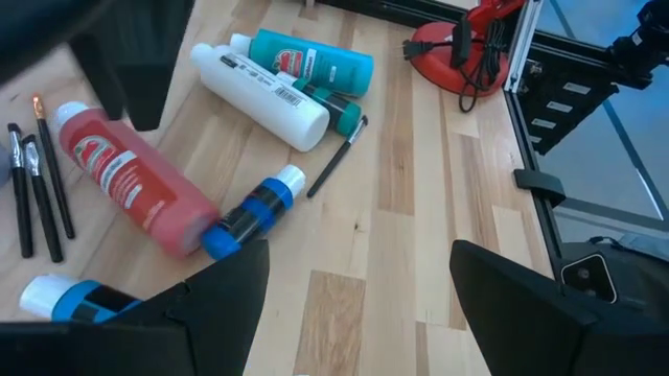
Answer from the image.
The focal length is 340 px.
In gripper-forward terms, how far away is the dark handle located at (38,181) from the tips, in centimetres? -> ~16.0 cm
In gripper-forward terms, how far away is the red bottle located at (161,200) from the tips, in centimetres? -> ~12.3 cm
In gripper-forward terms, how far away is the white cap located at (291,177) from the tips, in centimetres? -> ~18.3 cm
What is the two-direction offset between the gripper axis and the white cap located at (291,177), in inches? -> Left by 2.0 in; down by 1.3 in
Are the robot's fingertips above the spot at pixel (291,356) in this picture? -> Yes
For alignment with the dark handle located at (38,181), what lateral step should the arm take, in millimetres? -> Left by 252 mm
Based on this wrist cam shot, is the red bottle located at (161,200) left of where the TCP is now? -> Yes
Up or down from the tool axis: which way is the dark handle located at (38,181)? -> Down
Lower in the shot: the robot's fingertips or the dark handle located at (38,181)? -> The robot's fingertips
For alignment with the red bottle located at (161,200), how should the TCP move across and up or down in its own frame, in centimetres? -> Left by 13.3 cm; down by 3.1 cm
